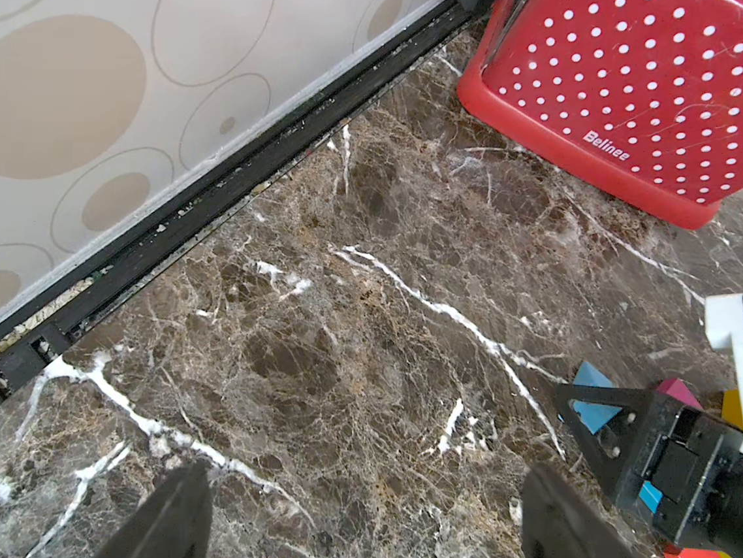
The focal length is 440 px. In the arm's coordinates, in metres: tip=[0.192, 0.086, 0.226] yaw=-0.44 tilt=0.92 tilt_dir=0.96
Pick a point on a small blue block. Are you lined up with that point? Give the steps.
Small blue block: at (595, 414)
Going straight down, the gripper lands at: (288, 468)
Offset right in the image: about 0.212 m
Offset up in the image: about 0.033 m
Image right, in the arm's axes = (cos(yaw), sin(yaw)) = (cos(-0.44), sin(-0.44)) = (0.905, -0.426)
Image up, in the arm's axes = (-sin(yaw), cos(yaw)) = (0.426, 0.905)
Move = offset right * image right + offset up * image up = 0.212 * (0.905, -0.426) + 0.033 * (0.426, 0.905) = (0.206, -0.060) m
New position = tip + move = (0.192, 0.086) + (0.206, -0.060) = (0.398, 0.026) m
Distance to move = sqrt(0.206^2 + (-0.060)^2) = 0.215 m
Lined up (within 0.02 m)? 0.215 >= 0.02, so no
